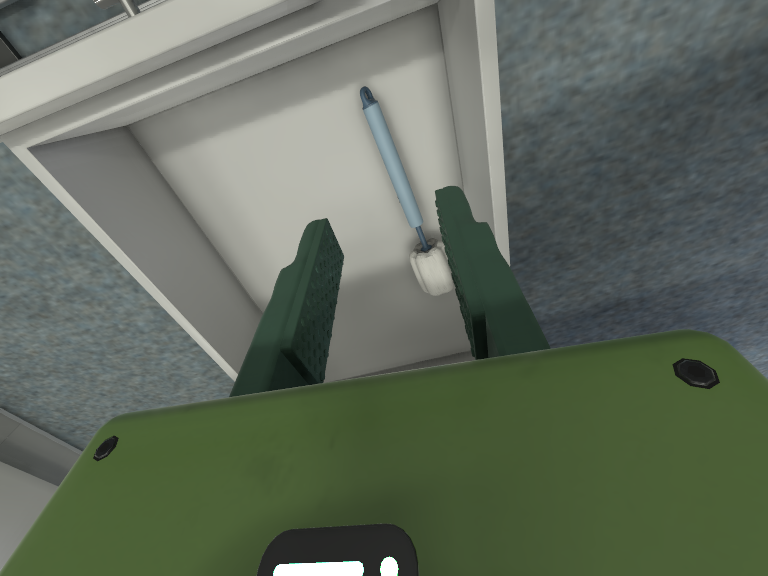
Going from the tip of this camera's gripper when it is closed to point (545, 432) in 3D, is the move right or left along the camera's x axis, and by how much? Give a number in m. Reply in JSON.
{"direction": "right", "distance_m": 0.020}

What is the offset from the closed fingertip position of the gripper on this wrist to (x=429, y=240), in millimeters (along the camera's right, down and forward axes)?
(59, -28, 253)

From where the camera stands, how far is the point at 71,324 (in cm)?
87.5

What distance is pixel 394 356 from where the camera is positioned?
1.770ft

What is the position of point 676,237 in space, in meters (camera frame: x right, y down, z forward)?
(0.750, -0.130, 0.771)

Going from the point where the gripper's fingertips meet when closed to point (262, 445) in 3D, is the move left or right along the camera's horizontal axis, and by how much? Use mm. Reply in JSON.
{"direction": "left", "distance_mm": 20}

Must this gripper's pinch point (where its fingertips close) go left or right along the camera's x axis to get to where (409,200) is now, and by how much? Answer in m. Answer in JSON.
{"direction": "right", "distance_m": 0.029}

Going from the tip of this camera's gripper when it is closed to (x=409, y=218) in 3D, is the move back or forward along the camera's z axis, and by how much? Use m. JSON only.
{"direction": "forward", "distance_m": 0.217}

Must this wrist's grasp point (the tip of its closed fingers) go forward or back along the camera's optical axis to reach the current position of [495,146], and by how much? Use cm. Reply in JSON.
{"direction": "forward", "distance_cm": 9.0}

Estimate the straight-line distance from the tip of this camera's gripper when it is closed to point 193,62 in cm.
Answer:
17.7

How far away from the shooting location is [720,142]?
639 millimetres

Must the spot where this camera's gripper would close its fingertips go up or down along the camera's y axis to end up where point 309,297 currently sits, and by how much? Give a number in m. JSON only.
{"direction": "down", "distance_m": 0.038}

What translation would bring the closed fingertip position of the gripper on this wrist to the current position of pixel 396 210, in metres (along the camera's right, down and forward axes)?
(0.015, -0.063, 0.237)

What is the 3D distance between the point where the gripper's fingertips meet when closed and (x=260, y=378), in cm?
9.4

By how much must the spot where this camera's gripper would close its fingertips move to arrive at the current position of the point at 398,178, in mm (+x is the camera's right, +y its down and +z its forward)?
(15, -86, 190)

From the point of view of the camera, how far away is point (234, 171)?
345 mm

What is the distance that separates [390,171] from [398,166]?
0.40 inches

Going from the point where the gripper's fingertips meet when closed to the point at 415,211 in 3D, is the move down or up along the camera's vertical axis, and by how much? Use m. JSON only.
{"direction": "up", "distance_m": 0.055}

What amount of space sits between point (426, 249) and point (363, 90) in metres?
0.184
